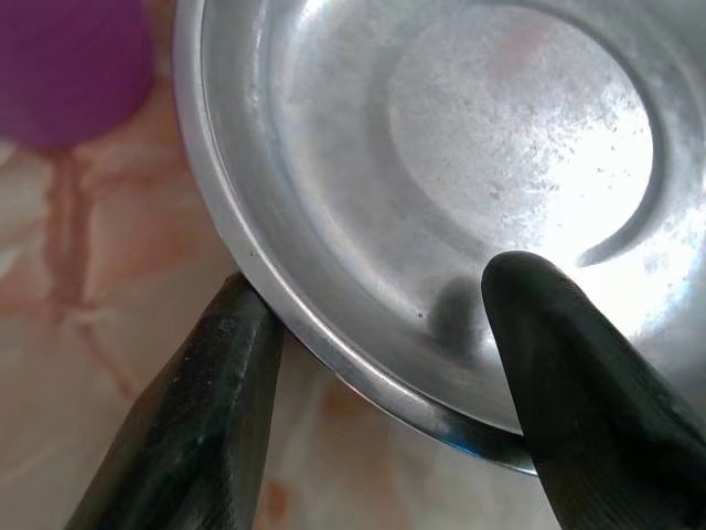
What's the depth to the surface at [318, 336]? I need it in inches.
~3.2 inches

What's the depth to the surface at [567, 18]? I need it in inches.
~5.5 inches

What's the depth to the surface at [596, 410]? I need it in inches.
~2.5 inches

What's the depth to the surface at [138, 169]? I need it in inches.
~4.7 inches

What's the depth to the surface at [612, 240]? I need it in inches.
~5.1 inches

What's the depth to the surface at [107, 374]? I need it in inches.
~4.1 inches

